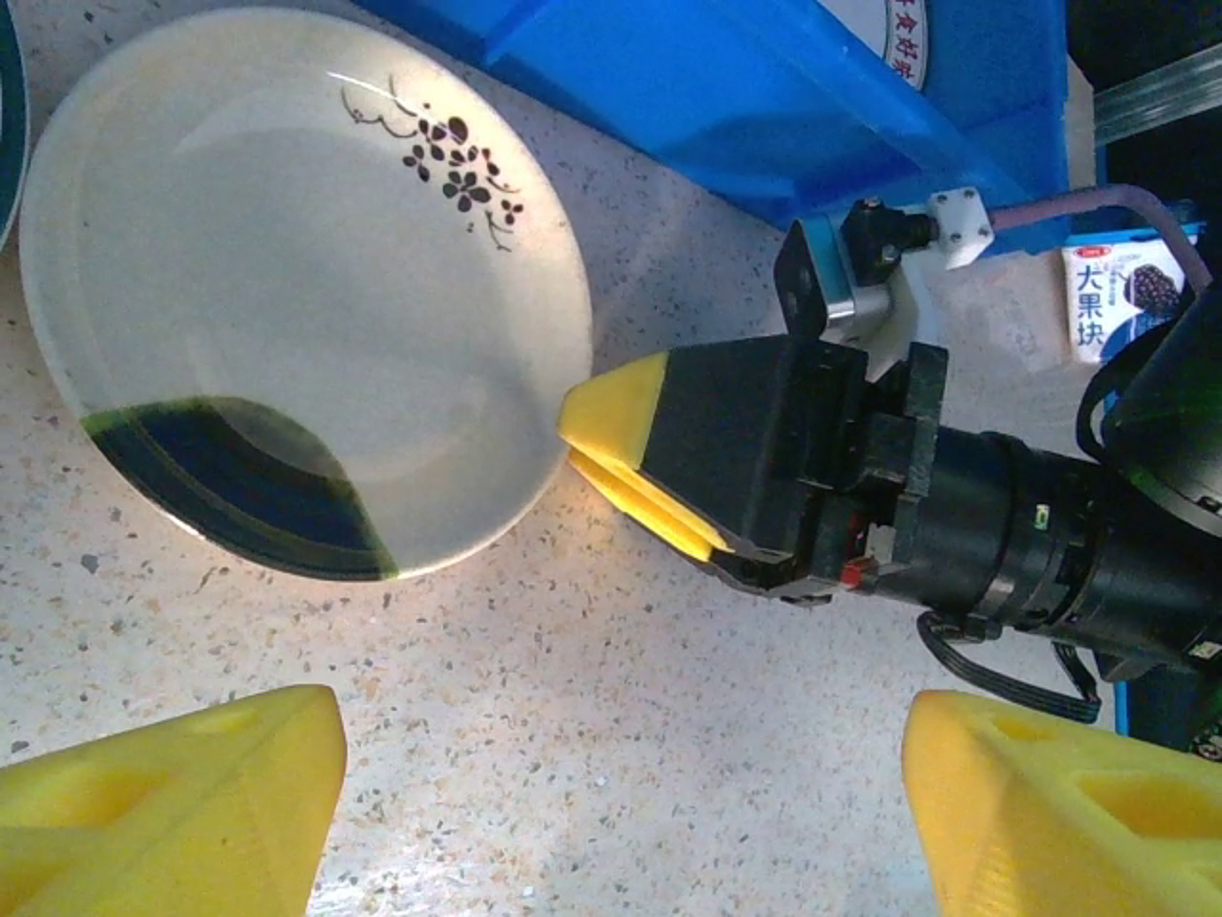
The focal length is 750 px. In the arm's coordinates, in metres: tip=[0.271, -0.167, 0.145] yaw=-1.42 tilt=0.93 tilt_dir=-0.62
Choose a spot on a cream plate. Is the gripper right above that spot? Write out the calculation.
Cream plate: at (287, 289)
Where the gripper would land: (270, 639)
Error right in the picture ≈ -0.003 m
Error up in the picture ≈ 0.094 m
Picture right, in the arm's axes = (cos(yaw), sin(yaw)) = (cos(-1.42), sin(-1.42)) = (0.150, -0.989)
Picture up, in the arm's axes = (-sin(yaw), cos(yaw)) = (0.989, 0.150)
Move = error right · picture right + error up · picture up = -0.003 · (0.150, -0.989) + 0.094 · (0.989, 0.150) = (0.093, 0.017) m
Target = tip + move = (0.271, -0.167) + (0.093, 0.017) = (0.364, -0.150) m
Distance to move = √(0.093² + 0.017²) = 0.095 m
Lined up (within 0.02 m)? 0.095 ≥ 0.02, so no
